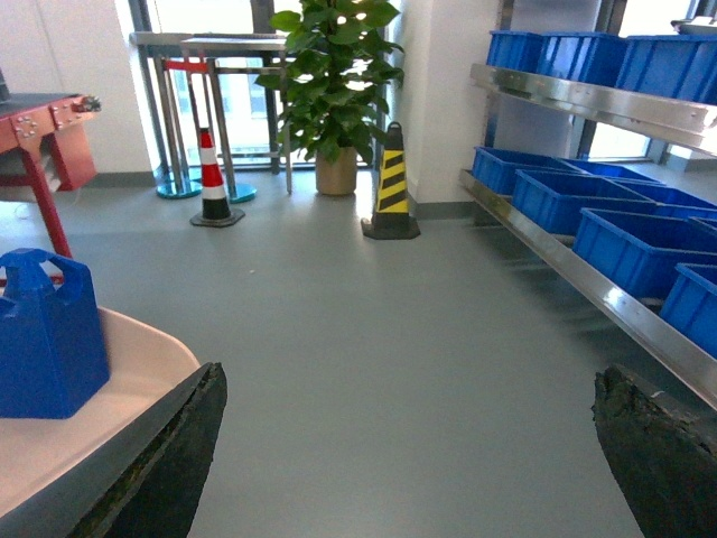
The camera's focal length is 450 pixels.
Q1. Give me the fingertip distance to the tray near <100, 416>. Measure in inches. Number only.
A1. 9.0

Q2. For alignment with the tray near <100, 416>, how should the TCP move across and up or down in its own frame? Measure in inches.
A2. left: 6.4 and down: 4.9

